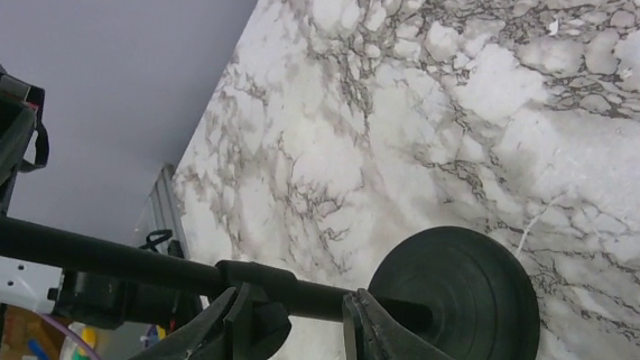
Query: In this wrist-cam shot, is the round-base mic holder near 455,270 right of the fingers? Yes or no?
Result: yes
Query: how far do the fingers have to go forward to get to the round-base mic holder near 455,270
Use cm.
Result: approx. 5.9 centimeters
